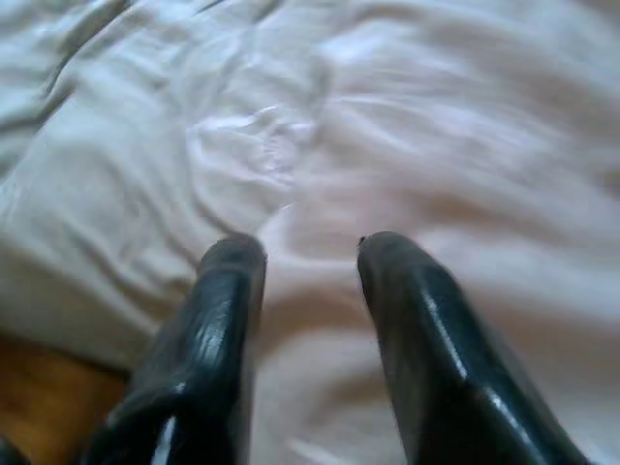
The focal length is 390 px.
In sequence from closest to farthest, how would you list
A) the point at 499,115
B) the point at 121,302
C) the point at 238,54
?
the point at 499,115 < the point at 121,302 < the point at 238,54

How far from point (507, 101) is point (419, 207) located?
0.075 meters

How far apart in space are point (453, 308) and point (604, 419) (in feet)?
0.301

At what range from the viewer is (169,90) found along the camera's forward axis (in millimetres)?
355

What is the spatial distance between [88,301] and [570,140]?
0.312m

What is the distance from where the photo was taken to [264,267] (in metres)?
0.103

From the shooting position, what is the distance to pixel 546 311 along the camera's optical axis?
5.13 inches

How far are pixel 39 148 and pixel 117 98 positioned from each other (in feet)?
0.256

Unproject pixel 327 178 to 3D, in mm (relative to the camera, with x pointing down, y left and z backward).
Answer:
(-21, -8, -168)

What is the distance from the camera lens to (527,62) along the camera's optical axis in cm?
18.7

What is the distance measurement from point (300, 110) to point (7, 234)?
249 millimetres

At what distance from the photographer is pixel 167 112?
1.121 ft

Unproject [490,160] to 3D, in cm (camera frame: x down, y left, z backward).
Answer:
(-2.8, -7.5, -16.1)

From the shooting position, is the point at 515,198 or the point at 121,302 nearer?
the point at 515,198

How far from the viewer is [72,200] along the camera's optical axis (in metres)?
0.300

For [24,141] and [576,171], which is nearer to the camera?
[576,171]

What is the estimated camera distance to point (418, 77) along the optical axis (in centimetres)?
19.5

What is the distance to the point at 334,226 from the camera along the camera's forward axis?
15.7 centimetres

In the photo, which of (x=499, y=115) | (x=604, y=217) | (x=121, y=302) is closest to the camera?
(x=604, y=217)

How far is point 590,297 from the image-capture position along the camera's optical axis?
13.0cm

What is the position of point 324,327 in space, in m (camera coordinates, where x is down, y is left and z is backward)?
(0.038, -0.005, -0.145)

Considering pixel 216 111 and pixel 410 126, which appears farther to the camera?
pixel 216 111

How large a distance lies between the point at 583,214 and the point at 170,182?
0.267 meters
